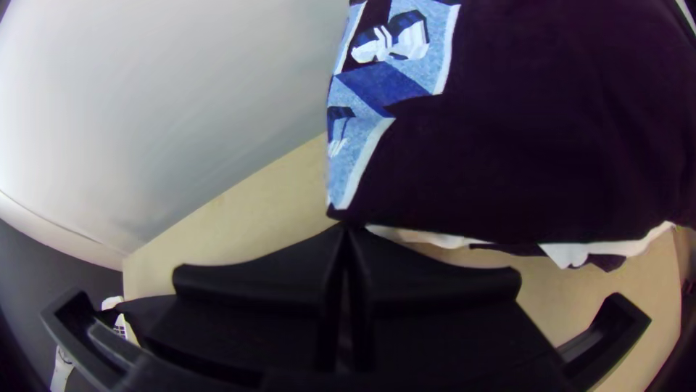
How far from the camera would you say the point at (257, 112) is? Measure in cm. Approximately 43.7 cm.
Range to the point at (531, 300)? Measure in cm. I'd estimate 16.8 cm.
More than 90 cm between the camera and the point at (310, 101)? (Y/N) N
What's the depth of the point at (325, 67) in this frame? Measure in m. 0.403 m or so.
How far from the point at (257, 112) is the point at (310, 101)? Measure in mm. 102 mm or so.
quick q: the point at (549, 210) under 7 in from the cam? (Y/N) Y
